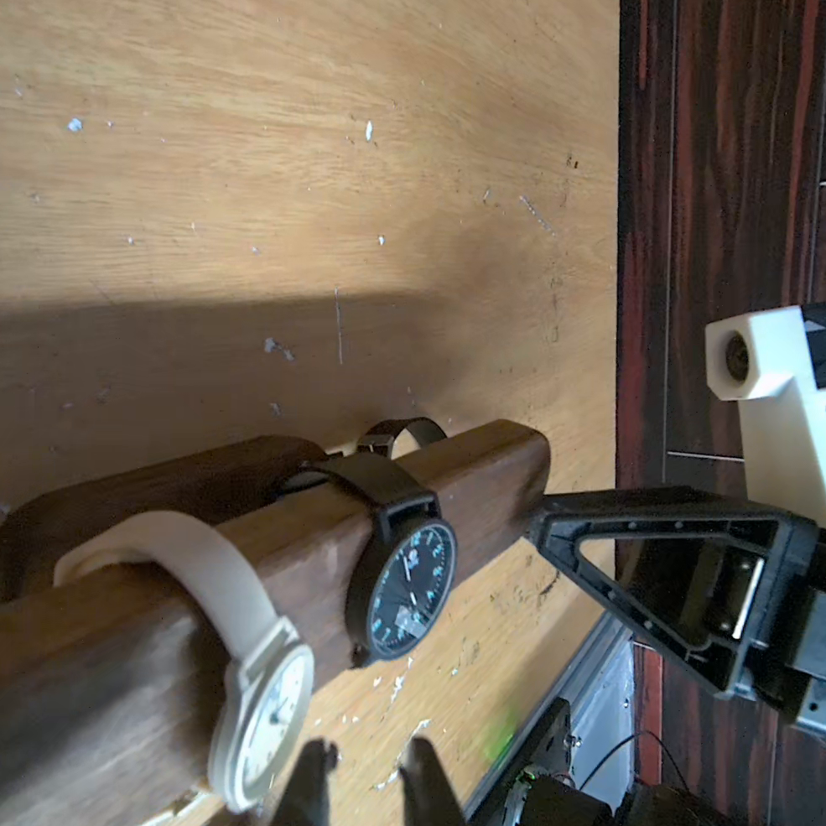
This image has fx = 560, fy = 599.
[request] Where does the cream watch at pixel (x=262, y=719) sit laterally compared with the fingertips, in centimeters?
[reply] left 1.9 cm
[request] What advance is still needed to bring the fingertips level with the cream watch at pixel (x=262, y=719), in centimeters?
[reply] 1.8 cm
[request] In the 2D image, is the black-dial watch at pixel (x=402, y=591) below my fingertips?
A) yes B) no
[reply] B
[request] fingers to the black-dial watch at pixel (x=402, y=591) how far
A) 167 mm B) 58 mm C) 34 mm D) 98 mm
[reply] B
